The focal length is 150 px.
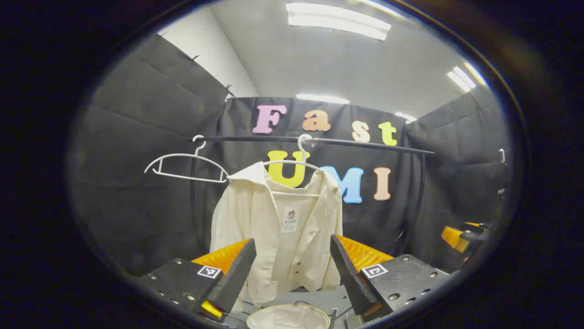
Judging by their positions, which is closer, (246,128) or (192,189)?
(192,189)

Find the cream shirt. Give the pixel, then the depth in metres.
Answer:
[278,233], 0.300 metres

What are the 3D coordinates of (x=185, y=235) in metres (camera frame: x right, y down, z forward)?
(-0.872, 0.639, 0.838)

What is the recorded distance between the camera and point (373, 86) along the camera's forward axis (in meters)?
1.941

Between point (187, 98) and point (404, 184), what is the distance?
1889 mm

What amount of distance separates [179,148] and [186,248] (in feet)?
3.123

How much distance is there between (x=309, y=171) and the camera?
1166 millimetres

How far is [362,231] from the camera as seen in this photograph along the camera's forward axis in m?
0.871

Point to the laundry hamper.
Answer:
(288, 316)

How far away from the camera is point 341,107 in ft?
4.164

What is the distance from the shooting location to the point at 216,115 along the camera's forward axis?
1.348 m

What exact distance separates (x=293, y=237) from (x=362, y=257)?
369mm

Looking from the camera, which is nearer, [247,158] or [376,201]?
[376,201]

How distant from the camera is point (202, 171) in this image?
1.171 m

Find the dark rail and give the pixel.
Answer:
[365, 144]

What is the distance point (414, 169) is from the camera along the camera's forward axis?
2.780ft

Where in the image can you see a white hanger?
[304, 162]

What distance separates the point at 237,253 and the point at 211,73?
173.6cm

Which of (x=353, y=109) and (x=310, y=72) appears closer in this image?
(x=353, y=109)

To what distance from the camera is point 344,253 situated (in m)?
0.103

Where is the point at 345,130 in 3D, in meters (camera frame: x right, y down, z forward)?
(0.504, -0.386, 1.239)
